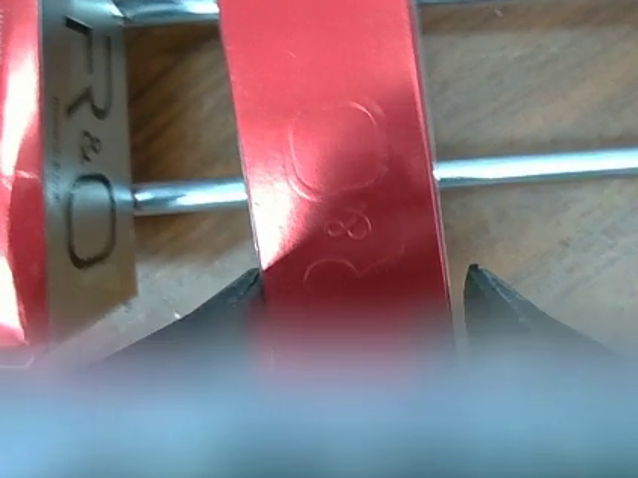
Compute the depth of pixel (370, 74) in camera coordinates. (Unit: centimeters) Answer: 11.4 cm
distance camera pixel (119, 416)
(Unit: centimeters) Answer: 6.6 cm
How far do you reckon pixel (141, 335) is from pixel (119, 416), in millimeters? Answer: 157 mm
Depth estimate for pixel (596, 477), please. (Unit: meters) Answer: 0.061 m
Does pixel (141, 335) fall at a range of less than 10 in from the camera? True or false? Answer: True
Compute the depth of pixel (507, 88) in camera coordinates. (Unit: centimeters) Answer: 18.6 cm
